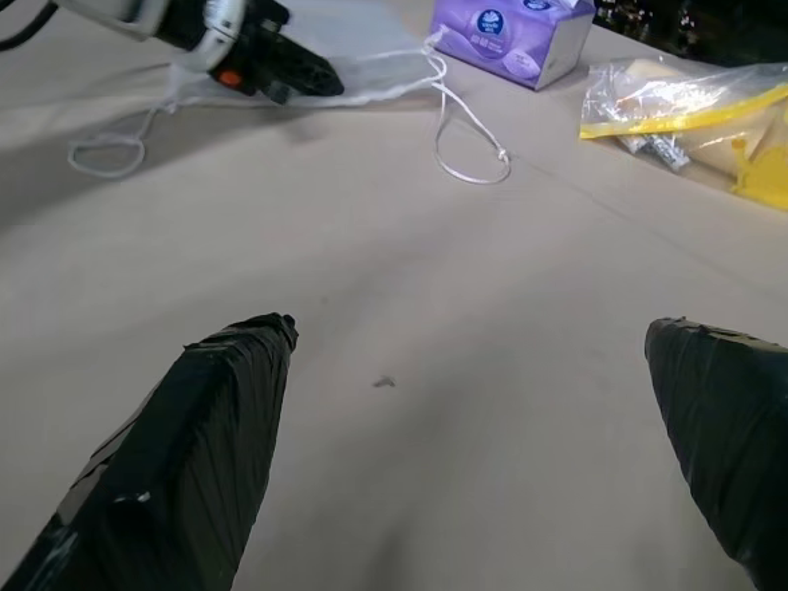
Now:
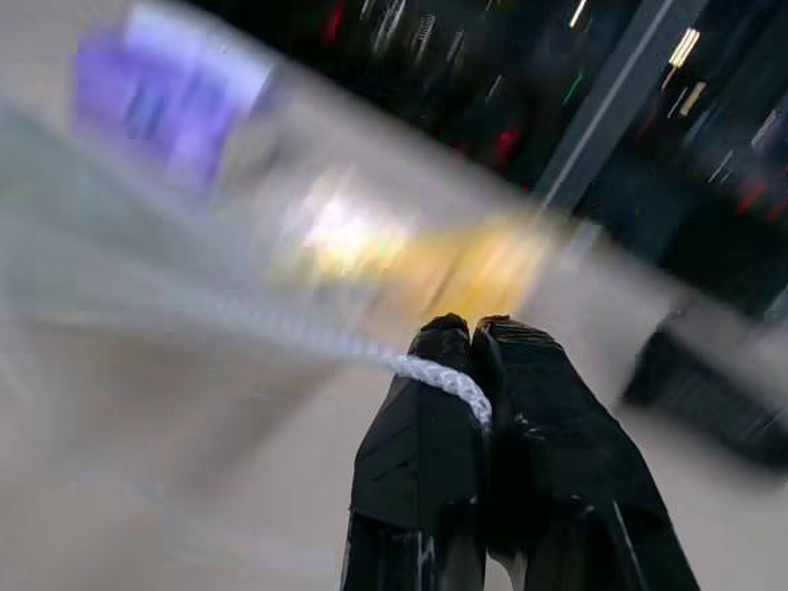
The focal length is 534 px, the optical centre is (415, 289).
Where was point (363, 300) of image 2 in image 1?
[683, 145]
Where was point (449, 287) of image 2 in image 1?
[776, 122]
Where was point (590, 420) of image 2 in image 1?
on the gripper
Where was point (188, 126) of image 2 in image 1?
[523, 17]
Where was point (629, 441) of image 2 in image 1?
on the gripper
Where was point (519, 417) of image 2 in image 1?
on the gripper
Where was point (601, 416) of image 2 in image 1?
on the gripper
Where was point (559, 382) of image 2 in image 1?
on the gripper
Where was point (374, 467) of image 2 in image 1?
on the gripper
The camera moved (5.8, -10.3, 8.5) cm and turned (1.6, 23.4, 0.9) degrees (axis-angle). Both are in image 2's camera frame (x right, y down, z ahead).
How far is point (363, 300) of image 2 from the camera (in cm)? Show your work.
Same point in image 1: (683, 145)
Lens distortion: small
Without the rotation = (683, 145) rotated by (-1.6, -23.4, -0.9) degrees = (443, 173)
Parallax in y = 173 − 300 = -127 px
Pixels from centre = 173 − 289 = -116 px
Depth = (focal length × move down − pixels from centre × move ahead) / parallax = (534 × (-10.3) − (-116) × 8.5) / (-127) = (-5500.2 − (-986)) / (-127) = -4514.2 / (-127) = 35.5 cm
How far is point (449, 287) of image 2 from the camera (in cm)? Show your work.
Same point in image 1: (776, 122)
Lens distortion: small
Without the rotation = (776, 122) rotated by (-1.6, -23.4, -0.9) degrees = (512, 160)
Parallax in y = 160 − 287 = -127 px
Pixels from centre = 160 − 289 = -129 px
Depth = (focal length × move down − pixels from centre × move ahead) / parallax = (534 × (-10.3) − (-129) × 8.5) / (-127) = (-5500.2 − (-1096.5)) / (-127) = -4403.7 / (-127) = 34.7 cm
